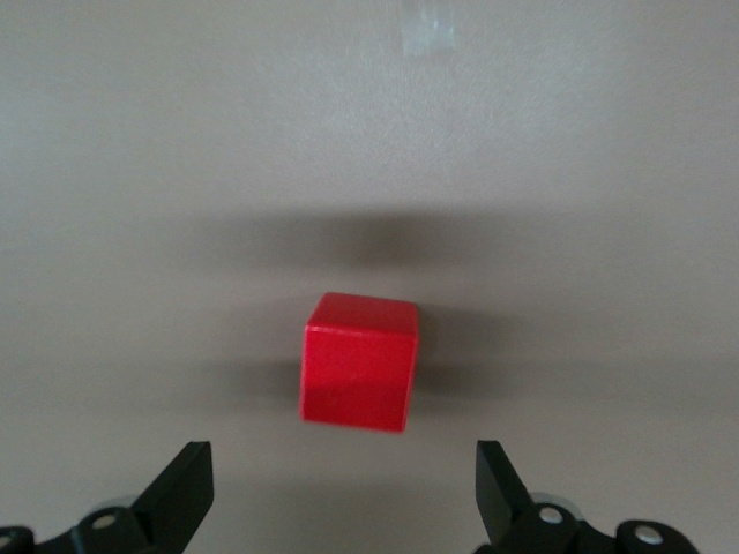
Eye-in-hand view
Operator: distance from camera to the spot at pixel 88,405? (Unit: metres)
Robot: 0.263 metres.
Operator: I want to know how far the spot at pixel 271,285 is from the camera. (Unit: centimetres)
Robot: 23.8 centimetres.
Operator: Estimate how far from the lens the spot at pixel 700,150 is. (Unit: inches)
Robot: 8.2 inches.
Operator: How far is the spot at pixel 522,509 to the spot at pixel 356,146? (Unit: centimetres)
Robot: 16.9 centimetres.
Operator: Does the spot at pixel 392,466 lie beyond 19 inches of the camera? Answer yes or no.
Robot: No.
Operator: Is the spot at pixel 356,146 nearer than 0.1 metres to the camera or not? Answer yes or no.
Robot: No.
